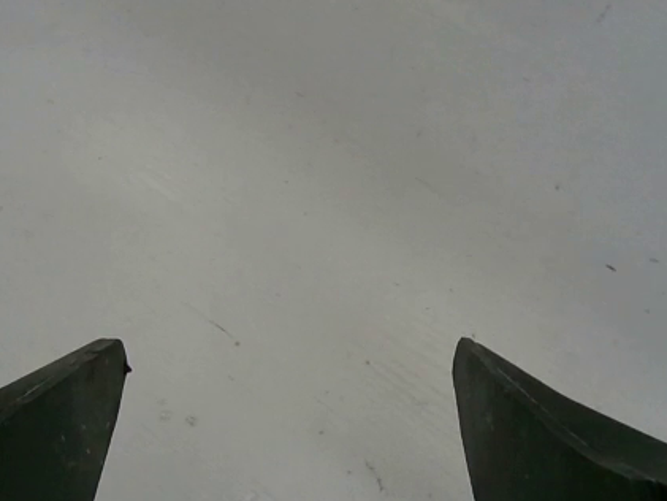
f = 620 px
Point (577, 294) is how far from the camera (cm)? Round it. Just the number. 32
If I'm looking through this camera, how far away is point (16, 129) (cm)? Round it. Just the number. 41
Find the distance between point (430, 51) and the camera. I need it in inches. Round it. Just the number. 15
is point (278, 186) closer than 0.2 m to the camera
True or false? False.
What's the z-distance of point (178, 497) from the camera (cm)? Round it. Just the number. 32
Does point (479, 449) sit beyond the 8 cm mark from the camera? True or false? True.
